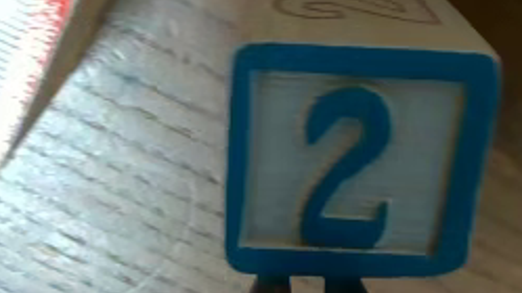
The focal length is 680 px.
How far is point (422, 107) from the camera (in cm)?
7.4
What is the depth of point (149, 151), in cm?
10.9
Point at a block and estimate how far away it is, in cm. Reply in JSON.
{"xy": [367, 70], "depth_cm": 7.3}
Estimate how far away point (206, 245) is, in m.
0.116
